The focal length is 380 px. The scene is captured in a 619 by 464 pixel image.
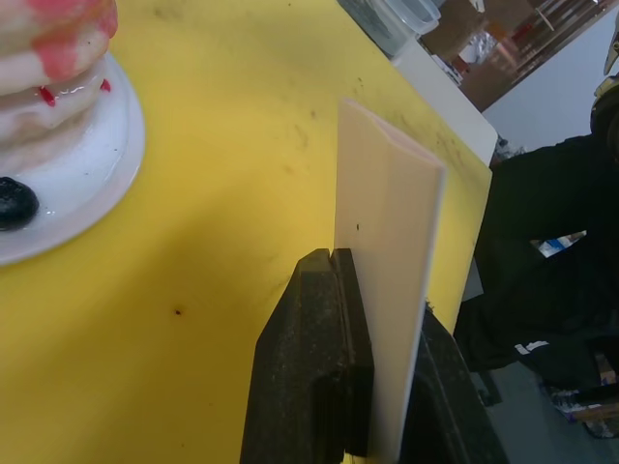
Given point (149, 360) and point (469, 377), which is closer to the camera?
point (469, 377)

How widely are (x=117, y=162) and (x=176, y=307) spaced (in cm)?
5.3

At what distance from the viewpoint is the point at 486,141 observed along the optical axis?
64.7cm

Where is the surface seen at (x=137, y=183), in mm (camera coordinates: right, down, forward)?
(-64, -18, 141)

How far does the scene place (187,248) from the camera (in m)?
0.137

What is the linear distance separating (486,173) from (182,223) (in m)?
0.347

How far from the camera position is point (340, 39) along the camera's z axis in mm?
346

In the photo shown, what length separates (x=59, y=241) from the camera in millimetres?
106

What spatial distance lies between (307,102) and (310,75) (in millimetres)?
36

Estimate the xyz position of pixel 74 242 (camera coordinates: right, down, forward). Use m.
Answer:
(-0.071, 0.003, 0.115)

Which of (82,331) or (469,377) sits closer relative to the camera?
(469,377)

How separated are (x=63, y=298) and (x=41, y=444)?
0.119ft

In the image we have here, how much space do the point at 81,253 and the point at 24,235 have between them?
1.7 centimetres

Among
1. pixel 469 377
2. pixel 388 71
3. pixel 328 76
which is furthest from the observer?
pixel 388 71

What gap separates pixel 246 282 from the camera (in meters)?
0.145

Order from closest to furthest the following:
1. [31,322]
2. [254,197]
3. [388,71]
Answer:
1. [31,322]
2. [254,197]
3. [388,71]

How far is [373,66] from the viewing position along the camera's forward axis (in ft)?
1.177

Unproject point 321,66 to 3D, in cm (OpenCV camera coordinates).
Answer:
(0.9, -12.5, 28.8)

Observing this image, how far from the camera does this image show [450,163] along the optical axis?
343mm

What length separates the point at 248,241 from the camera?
15.7 centimetres

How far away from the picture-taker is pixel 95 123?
0.125 metres

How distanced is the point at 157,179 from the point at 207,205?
0.070 ft

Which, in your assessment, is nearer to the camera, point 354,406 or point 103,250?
point 354,406
